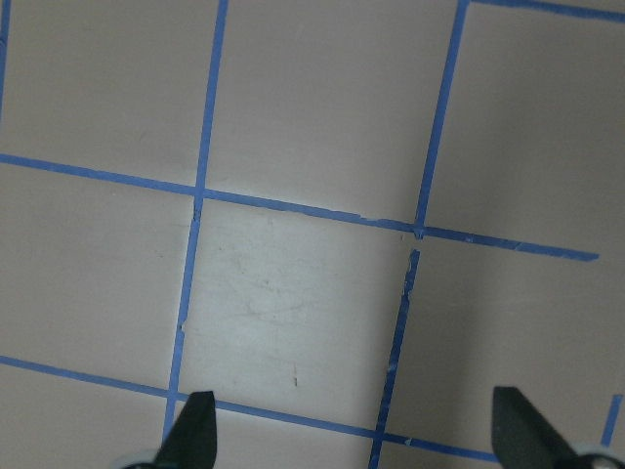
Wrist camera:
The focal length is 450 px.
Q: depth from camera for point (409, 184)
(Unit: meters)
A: 0.471 meters
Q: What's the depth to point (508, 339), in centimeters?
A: 48.4 centimeters
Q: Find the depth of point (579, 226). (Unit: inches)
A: 18.2 inches
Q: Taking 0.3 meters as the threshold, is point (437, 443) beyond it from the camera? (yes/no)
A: yes
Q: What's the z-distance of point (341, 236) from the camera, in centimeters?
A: 48.4 centimeters
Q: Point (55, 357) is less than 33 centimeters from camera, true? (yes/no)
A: no
